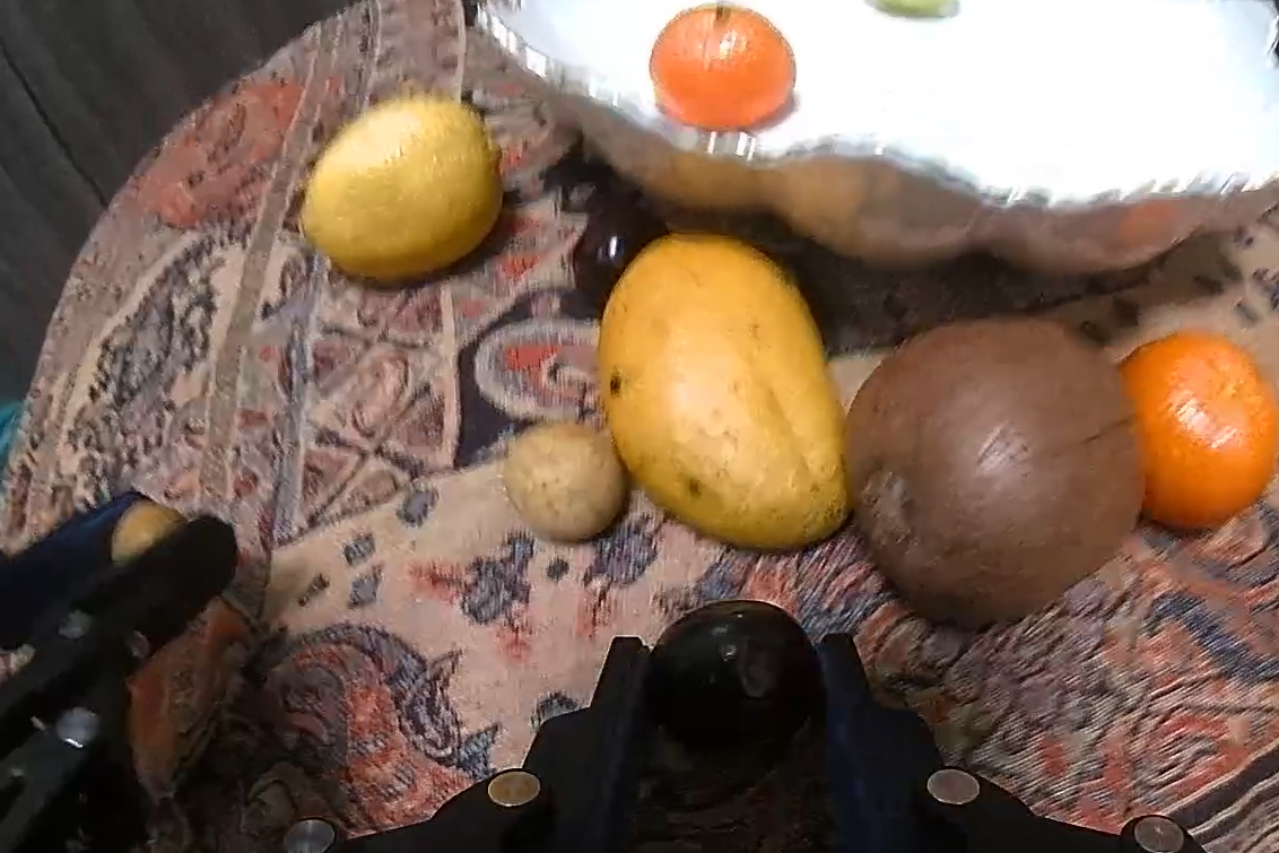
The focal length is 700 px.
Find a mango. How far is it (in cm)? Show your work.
Location: (721, 405)
Endpoints: (612, 433), (826, 360)
Size in the image = sqrt((826 - 612)^2 + (433 - 360)^2) = 226 px
Real size ≈ 4.7 cm
Distance = focal length * real size / size in the image = 700 * 4.7 / 226 = 14.6 cm
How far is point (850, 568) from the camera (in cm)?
14.7
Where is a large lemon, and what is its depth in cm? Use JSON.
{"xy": [401, 188], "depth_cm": 16.3}
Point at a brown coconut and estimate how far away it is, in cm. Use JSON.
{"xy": [992, 470], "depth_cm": 10.8}
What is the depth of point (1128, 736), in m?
0.123
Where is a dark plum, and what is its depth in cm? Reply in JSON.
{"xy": [734, 696], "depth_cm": 10.5}
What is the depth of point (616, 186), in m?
0.211
